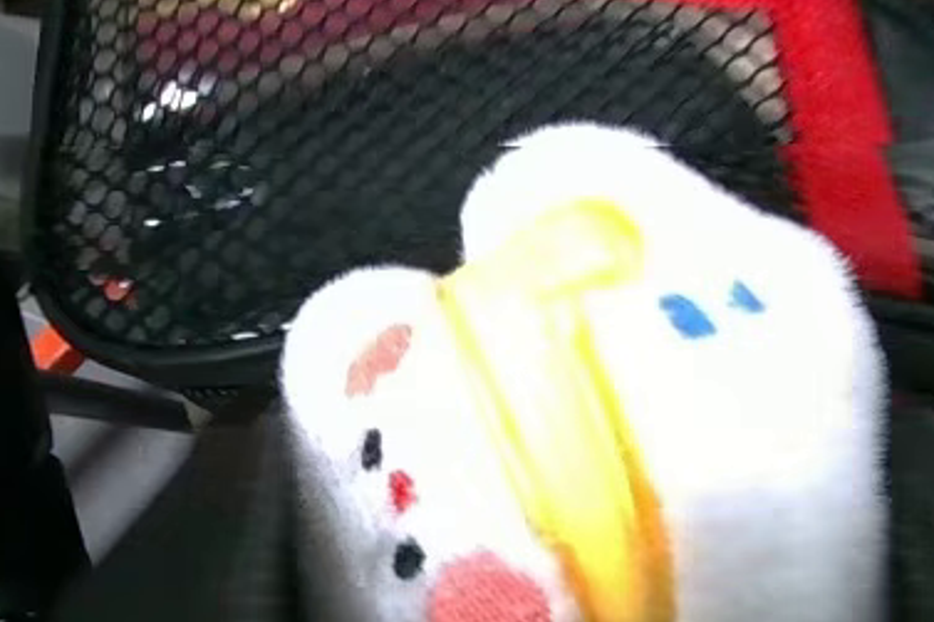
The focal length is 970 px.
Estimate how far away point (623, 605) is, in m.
0.07
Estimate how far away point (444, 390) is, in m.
0.08
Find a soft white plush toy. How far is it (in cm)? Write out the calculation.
Pixel: (590, 521)
Edges: (303, 531), (883, 480)
Span in the image = √((883 − 303)² + (531 − 480)²) = 582 px
Physical span ≈ 4.5 cm
Depth = focal length × physical span ÷ span in the image = 970 × 4.5 ÷ 582 = 7.5 cm
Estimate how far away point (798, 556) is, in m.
0.07
